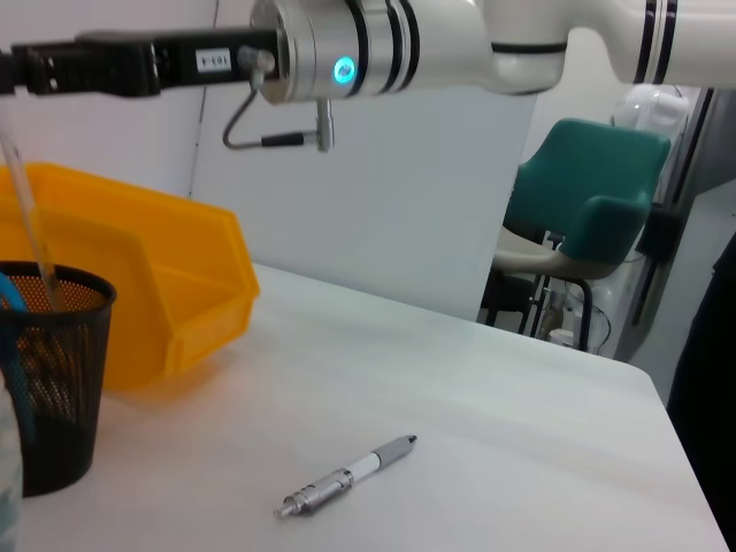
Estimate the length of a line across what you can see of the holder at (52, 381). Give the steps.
Physical size ≈ 12.5 cm
Opposite edges: (58, 266), (58, 490)
Size in the image = 490 - 266 = 224 px
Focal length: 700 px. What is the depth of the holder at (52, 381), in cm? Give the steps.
Distance = focal length × physical size / size in the image = 700 × 12.5 / 224 = 39.1 cm
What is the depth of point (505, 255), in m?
1.44
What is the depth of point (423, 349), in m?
0.72
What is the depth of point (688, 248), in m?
1.94
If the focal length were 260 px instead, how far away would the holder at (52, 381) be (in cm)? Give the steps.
Distance = focal length × physical size / size in the image = 260 × 12.5 / 224 = 14.5 cm
